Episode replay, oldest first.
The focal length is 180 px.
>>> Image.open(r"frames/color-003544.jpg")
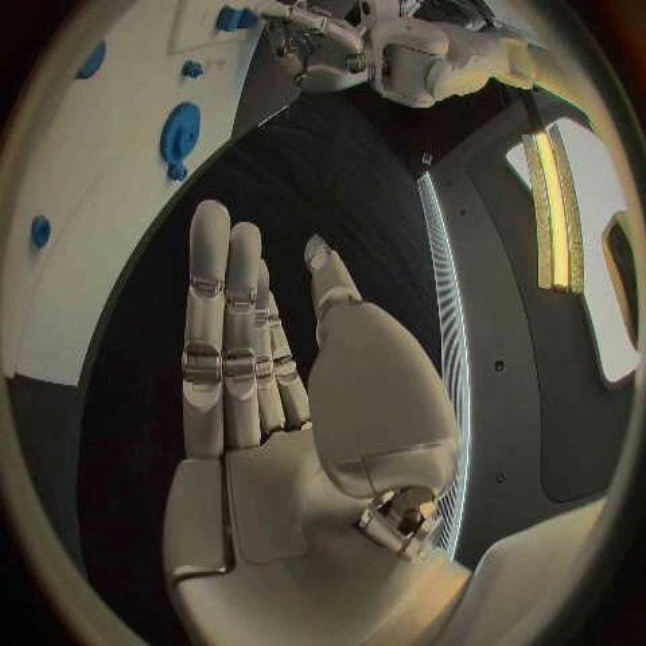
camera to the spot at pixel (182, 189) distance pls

19.9 centimeters

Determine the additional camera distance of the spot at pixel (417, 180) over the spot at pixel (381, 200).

84.1 centimeters

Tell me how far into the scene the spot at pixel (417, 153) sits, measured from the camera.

165.3 centimeters

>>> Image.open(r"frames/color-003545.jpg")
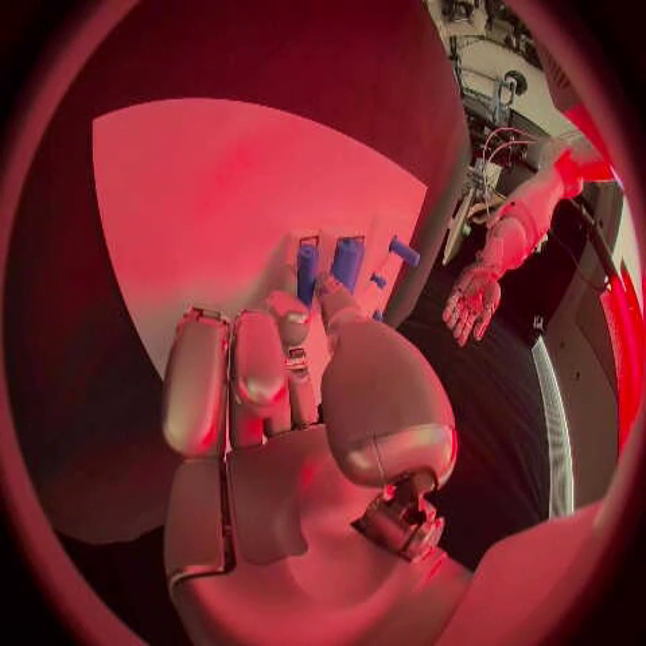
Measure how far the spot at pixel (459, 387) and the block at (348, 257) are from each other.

103.3 centimeters

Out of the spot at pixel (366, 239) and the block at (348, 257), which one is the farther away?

the spot at pixel (366, 239)

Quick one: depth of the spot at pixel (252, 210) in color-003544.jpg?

52.5 centimeters

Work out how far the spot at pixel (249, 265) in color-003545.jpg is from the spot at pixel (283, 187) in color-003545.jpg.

4.7 centimeters

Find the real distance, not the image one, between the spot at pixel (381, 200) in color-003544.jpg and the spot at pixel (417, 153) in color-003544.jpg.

142.1 centimeters

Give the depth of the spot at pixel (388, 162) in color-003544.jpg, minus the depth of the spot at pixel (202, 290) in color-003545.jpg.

125.1 centimeters

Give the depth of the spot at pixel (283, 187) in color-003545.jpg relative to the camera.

10.3 centimeters

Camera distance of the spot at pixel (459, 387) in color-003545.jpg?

77.9 centimeters

